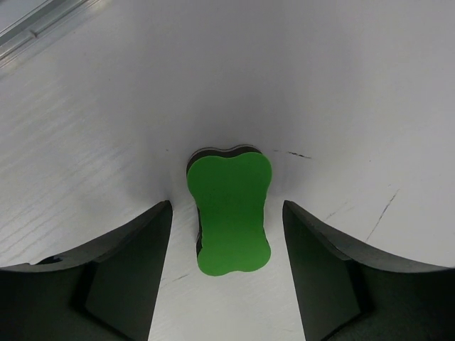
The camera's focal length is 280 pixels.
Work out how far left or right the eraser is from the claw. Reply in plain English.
Best guess: 0.003 meters right.
